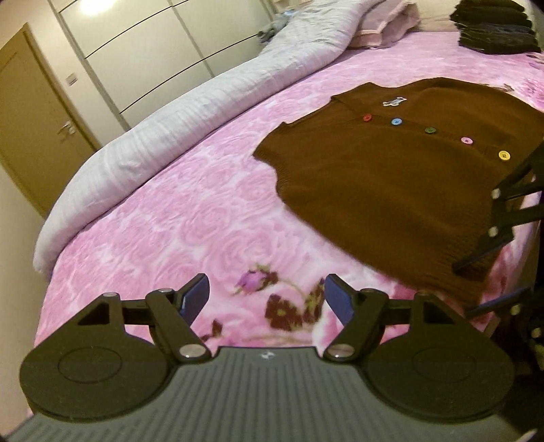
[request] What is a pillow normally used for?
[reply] It is used to support the head while resting or sleeping.
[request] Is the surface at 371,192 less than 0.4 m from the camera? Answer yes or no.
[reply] yes
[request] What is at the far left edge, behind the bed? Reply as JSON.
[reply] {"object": "door"}
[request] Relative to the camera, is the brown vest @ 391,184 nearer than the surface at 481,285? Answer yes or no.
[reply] no
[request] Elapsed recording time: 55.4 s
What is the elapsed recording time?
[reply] 55.4 seconds
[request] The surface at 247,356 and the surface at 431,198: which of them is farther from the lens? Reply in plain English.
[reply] The surface at 431,198 is further away.
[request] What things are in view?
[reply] A bed with a floral pink sheet, a brown garment, a rolled white bolster, a door, white cabinets, pillows, a dark folded stack and black gripper parts are in view.
